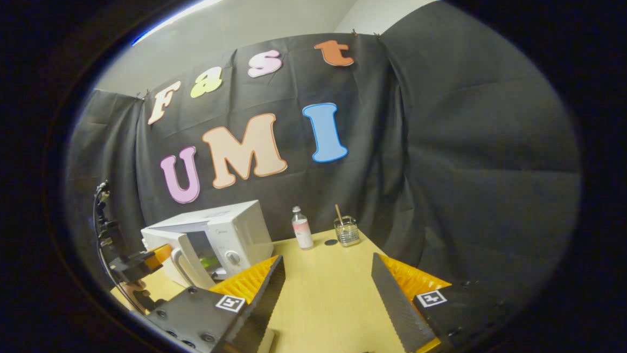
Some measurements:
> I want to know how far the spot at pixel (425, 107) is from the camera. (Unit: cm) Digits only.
61.8
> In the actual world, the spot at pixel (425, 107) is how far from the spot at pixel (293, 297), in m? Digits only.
0.946
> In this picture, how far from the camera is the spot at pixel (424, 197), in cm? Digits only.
72.3
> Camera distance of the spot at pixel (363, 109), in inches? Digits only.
30.3
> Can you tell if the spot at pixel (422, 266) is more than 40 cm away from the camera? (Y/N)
Y.
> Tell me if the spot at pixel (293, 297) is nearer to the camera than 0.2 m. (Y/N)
N.
